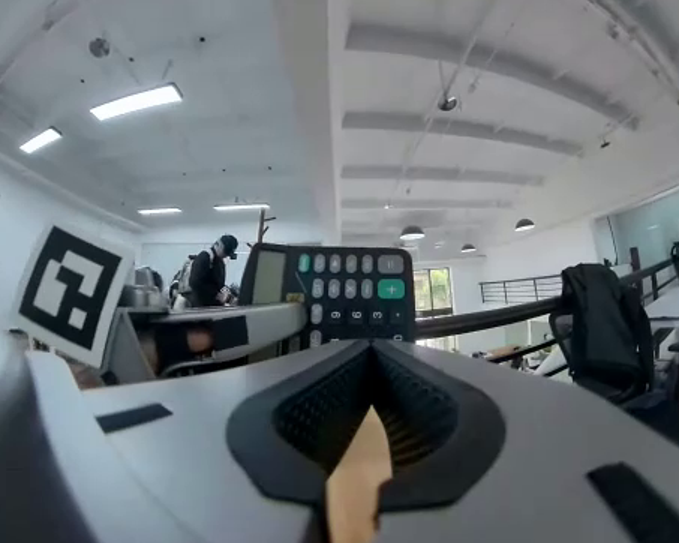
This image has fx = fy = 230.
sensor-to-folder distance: no folder in view
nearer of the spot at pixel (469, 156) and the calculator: the calculator
